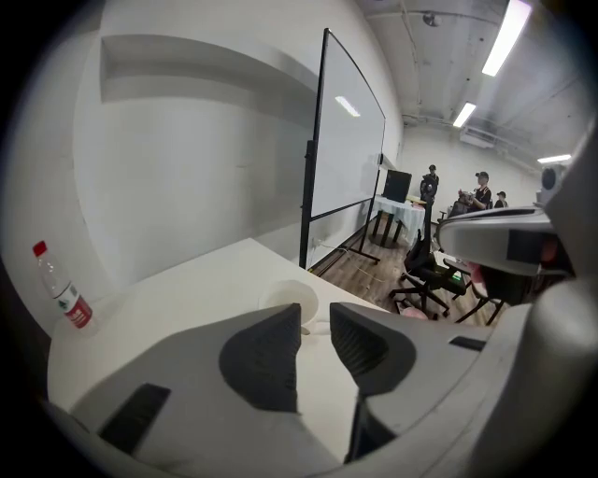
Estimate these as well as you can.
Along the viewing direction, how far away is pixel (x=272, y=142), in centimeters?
63.9 cm.
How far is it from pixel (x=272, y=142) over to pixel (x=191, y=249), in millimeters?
646 mm.
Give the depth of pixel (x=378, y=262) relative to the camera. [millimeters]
1694 mm.
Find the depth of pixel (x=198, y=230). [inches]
20.4 in.
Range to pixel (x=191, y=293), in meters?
0.288 m.
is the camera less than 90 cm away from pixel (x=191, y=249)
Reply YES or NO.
YES.
